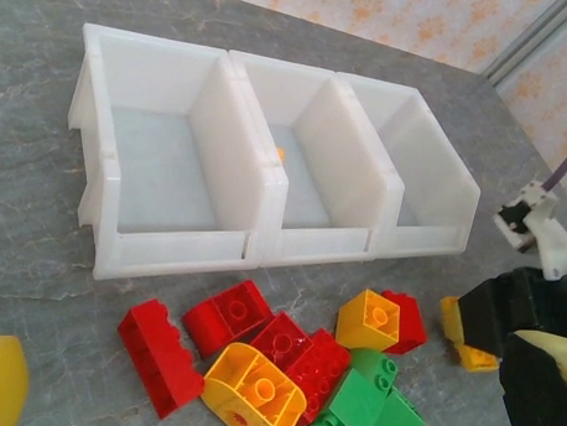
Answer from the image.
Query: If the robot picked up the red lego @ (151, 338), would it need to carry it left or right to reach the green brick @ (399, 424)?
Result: right
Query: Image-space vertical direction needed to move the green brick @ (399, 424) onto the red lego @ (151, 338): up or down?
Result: up
